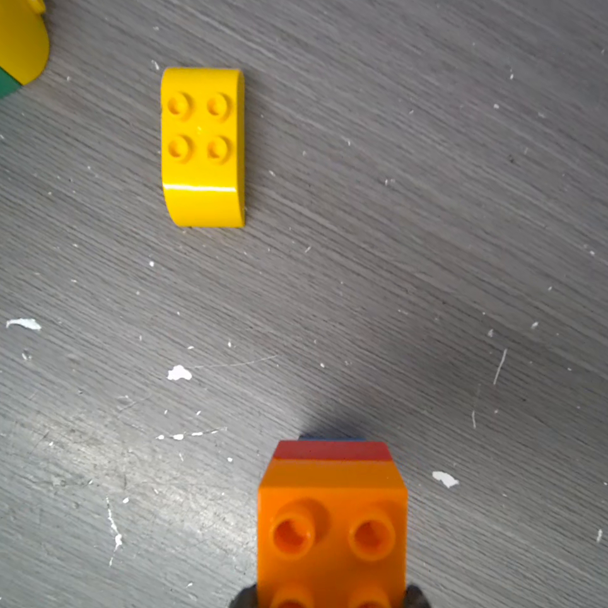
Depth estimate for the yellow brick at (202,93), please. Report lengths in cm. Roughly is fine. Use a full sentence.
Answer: The yellow brick at (202,93) has a depth from the camera of 17 cm.
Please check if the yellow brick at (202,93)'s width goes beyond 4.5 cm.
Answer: no
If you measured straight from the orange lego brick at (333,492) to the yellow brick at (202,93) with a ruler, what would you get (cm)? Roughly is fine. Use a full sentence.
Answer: Going straight from the orange lego brick at (333,492) to the yellow brick at (202,93) covers 16 cm.
